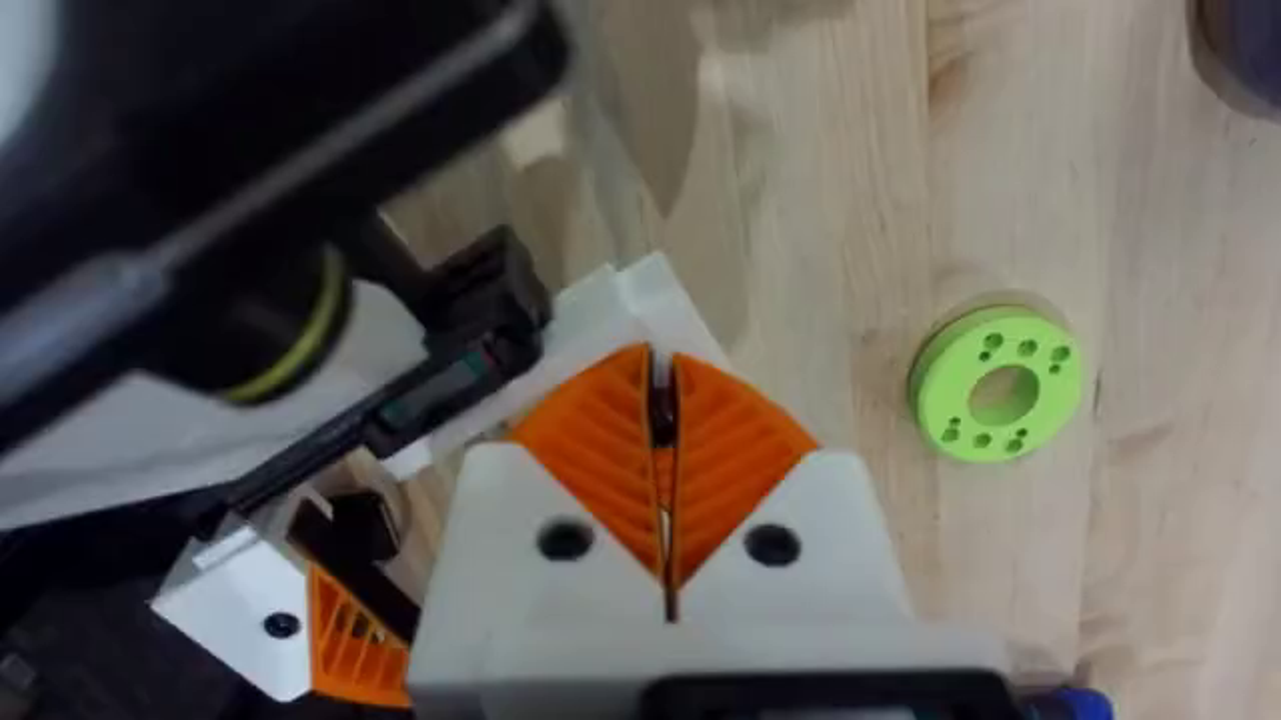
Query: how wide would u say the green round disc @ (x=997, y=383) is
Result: 8.6 centimetres
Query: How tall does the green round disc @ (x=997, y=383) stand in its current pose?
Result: 2.2 centimetres
